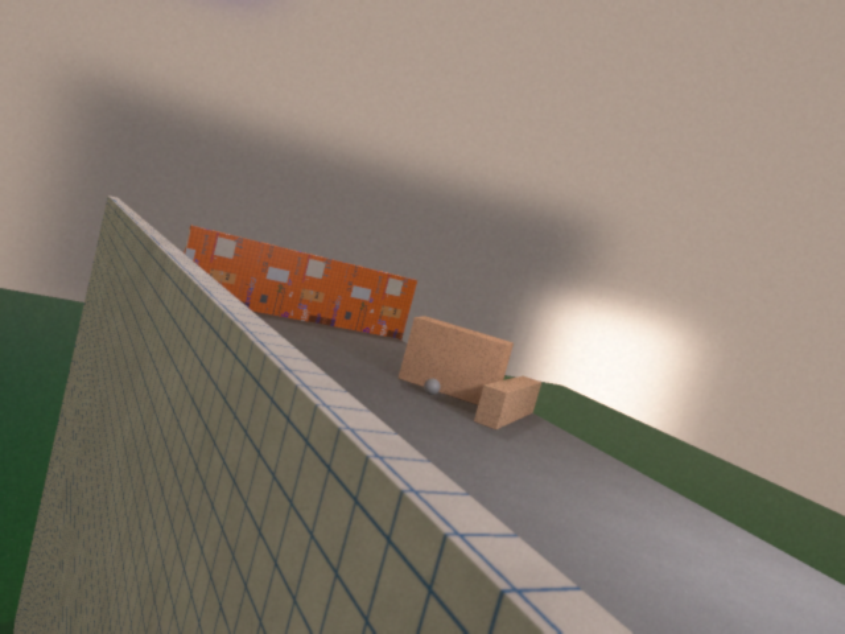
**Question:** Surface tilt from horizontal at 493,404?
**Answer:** Approx. 90 degrees

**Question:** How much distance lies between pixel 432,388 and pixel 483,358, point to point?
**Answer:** Approx. 109 mm

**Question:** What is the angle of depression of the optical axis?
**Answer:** Approx. 5 degrees

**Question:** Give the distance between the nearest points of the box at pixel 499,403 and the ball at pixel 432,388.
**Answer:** Approx. 98 mm

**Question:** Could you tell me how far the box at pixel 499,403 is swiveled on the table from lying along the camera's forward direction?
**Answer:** Approx. 23 degrees

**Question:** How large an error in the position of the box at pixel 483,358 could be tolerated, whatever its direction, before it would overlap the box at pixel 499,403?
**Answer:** Approx. 18 mm

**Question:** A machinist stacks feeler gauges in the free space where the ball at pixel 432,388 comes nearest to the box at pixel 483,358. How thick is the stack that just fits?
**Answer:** Approx. 28 mm

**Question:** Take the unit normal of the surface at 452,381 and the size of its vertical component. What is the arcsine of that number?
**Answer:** Approx. 0 degrees

